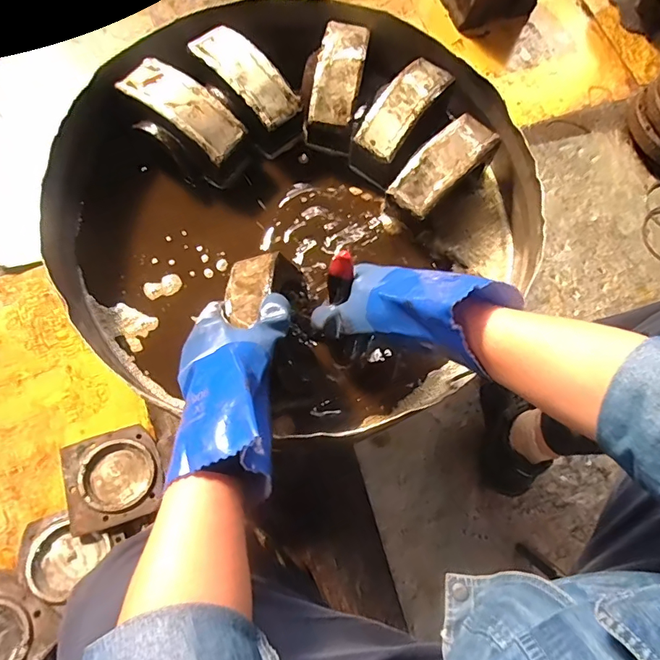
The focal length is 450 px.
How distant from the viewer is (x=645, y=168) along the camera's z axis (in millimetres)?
1043

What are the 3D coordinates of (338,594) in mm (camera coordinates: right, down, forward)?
(14, 457, 779)

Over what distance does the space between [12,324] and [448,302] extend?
937mm

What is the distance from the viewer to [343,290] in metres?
0.472

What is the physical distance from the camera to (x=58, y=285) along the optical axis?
488 mm

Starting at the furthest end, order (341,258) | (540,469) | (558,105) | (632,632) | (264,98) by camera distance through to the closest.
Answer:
(558,105) > (540,469) > (264,98) > (341,258) > (632,632)

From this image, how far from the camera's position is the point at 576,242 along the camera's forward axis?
3.312 feet

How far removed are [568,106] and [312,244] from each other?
0.931 m

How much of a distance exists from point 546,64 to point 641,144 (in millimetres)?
348

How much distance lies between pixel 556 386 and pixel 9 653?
0.850 meters

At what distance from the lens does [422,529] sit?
810 mm

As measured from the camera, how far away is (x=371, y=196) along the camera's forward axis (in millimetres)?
635

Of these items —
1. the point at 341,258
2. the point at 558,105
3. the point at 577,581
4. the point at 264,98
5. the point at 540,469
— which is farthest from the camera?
the point at 558,105

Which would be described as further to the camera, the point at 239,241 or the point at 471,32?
the point at 471,32

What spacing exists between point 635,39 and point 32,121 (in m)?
1.544

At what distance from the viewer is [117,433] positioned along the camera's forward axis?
84.7cm

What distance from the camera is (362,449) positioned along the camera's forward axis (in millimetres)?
825

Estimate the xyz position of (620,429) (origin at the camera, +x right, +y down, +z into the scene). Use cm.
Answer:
(18.7, 6.4, 29.0)

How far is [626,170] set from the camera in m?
1.042

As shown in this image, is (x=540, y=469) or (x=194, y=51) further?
(x=540, y=469)

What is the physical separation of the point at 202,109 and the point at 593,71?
111.8 centimetres

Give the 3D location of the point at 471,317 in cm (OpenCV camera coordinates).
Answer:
(11.9, -1.1, 38.1)

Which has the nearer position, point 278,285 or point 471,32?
point 278,285
